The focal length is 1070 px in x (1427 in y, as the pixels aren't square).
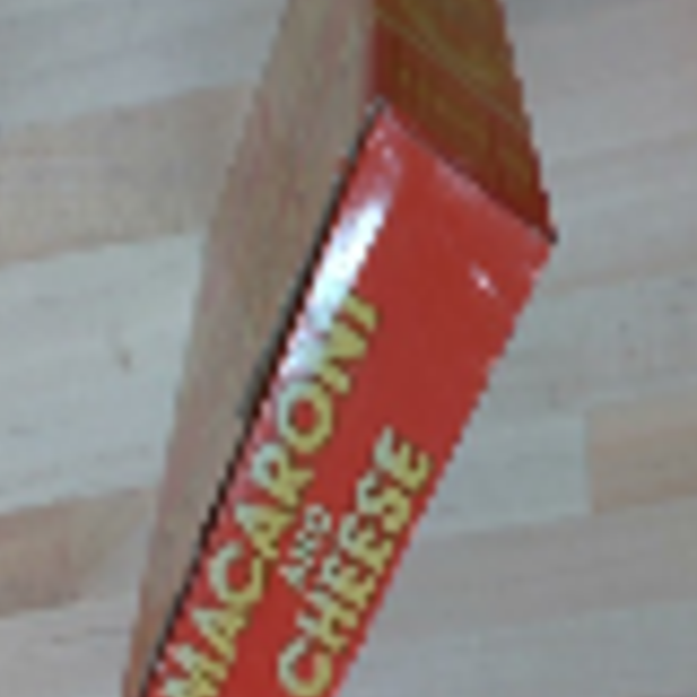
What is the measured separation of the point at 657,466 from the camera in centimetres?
36.8

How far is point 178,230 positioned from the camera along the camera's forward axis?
0.343 m

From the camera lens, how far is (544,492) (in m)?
0.372

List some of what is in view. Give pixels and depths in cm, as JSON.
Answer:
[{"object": "macaroni box", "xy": [335, 466], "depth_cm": 18.0}]

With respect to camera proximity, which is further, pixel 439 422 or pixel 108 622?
pixel 108 622

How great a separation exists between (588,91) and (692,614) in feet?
0.503

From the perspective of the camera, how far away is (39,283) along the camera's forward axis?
349mm

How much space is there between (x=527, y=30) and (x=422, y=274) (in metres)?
0.168

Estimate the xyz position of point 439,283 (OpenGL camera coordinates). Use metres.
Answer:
(0.014, 0.008, -0.168)

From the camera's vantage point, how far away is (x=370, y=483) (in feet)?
0.594

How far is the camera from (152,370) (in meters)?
0.361

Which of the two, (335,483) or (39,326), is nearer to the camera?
(335,483)

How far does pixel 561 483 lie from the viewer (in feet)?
1.217

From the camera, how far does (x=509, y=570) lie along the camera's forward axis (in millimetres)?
384

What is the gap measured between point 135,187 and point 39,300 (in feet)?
0.147

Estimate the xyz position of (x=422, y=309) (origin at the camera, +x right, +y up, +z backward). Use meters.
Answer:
(0.012, 0.005, -0.169)

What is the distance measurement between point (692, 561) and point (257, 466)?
247 mm
